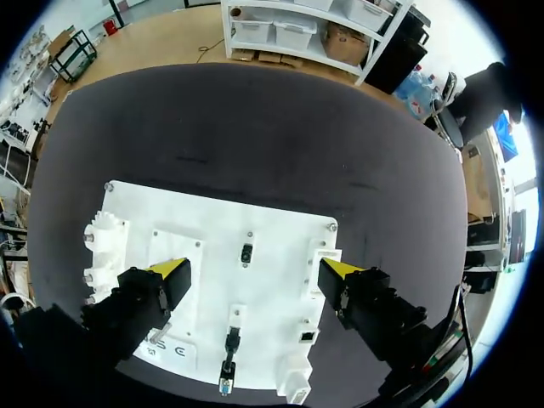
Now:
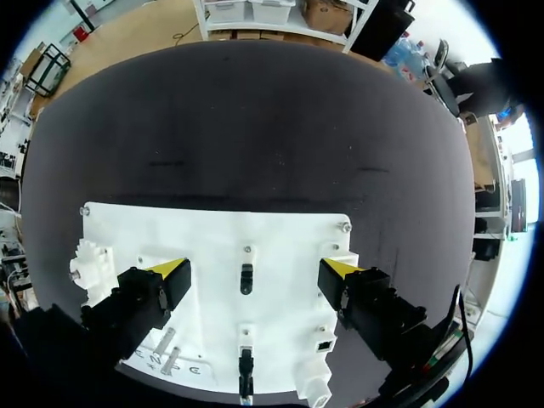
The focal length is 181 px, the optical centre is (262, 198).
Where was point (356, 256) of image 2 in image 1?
[340, 251]
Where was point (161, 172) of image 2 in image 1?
[186, 164]
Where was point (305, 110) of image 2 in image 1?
[309, 132]
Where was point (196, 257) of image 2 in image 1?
[205, 237]
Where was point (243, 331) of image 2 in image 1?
[234, 311]
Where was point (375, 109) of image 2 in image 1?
[370, 135]
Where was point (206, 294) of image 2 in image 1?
[207, 272]
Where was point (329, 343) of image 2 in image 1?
[312, 335]
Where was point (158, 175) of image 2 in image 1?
[183, 167]
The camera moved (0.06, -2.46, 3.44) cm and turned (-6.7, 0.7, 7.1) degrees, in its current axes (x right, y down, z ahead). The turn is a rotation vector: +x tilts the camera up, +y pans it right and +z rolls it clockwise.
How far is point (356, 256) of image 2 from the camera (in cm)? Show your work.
Match in image 1: (340, 251)
Lens distortion: too large to triangulate
Estimated depth ~ 12.8 cm
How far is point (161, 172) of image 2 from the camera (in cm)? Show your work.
Match in image 1: (186, 164)
Lens distortion: too large to triangulate
Estimated depth ~ 15.1 cm
